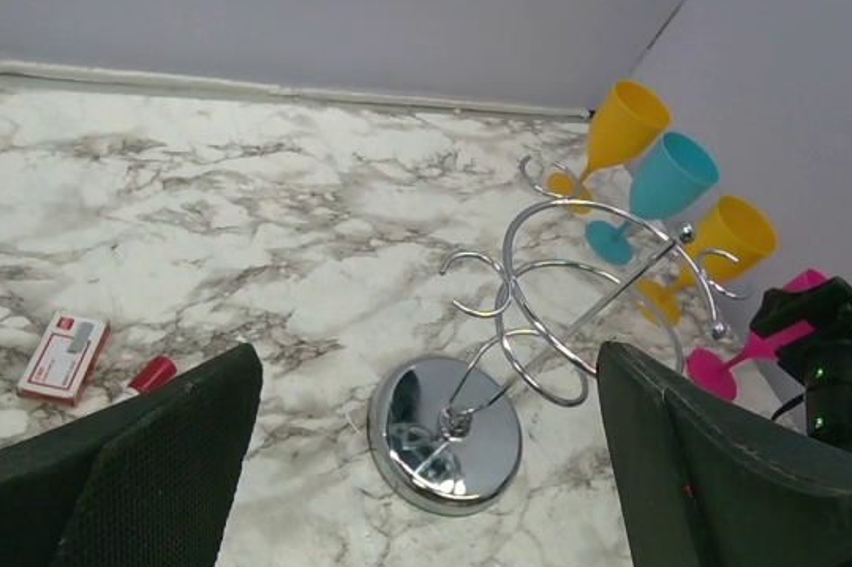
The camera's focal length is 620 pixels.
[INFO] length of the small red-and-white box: 6.6 centimeters
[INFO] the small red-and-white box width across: 4.1 centimeters
